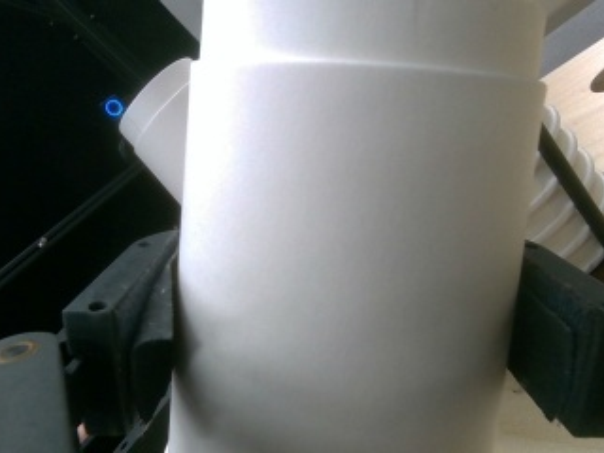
Question: Find which of pixel <131, 76> and the cup near <346, 234> lies farther from the camera.
Answer: Pixel <131, 76>.

Question: Find which of pixel <121, 85> and pixel <563, 297> lies farther from the camera.
Answer: Pixel <121, 85>.

Question: Find which of pixel <133, 61> and pixel <316, 421> lies farther from the camera.
Answer: Pixel <133, 61>.

Question: How far off is pixel <282, 176> from whoever took this picture (millimeters)? Roughly is fine.
Answer: ~61 millimetres.

Question: From the camera, how far is pixel <236, 206> (millimeters)? Roughly is fine.
Answer: ~65 millimetres.

